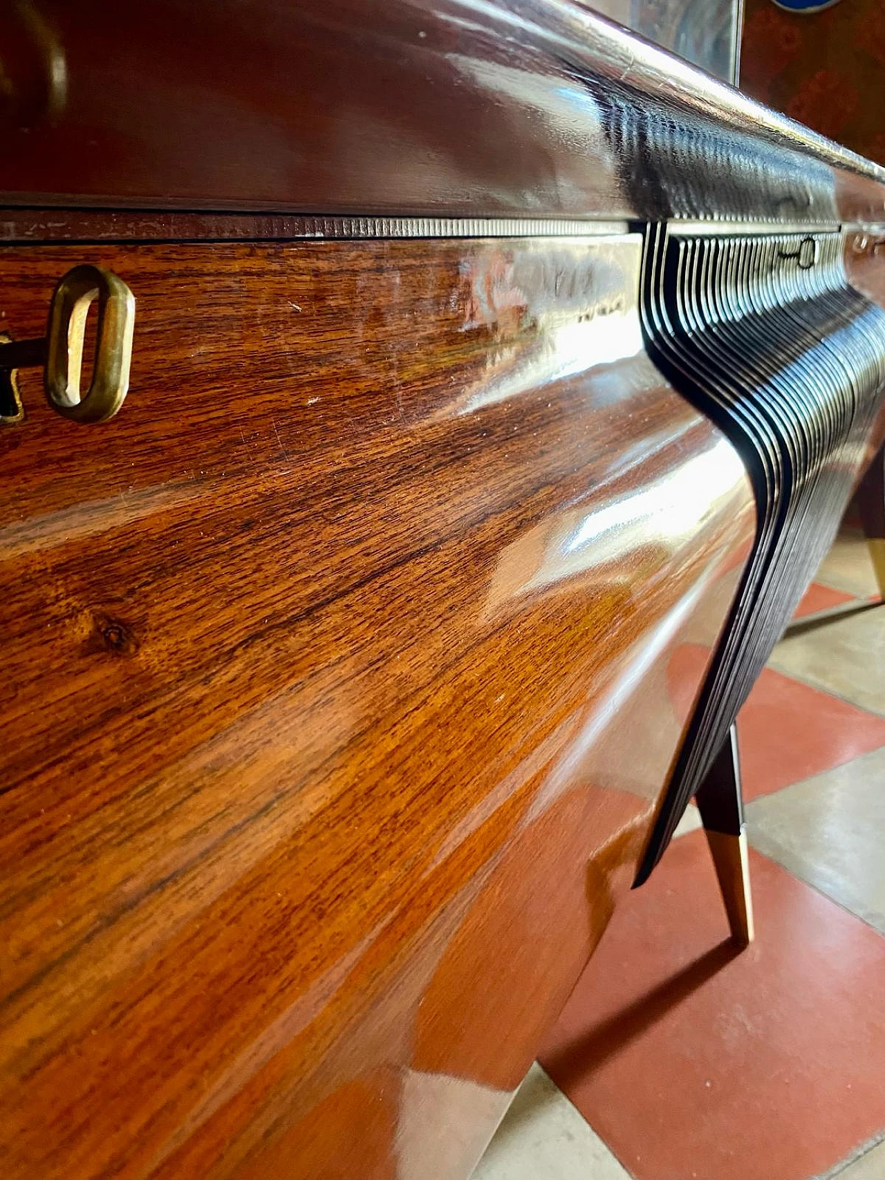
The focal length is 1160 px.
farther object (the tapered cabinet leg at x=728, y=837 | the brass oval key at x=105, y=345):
the tapered cabinet leg
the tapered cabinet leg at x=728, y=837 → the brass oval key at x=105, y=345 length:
66 centimeters
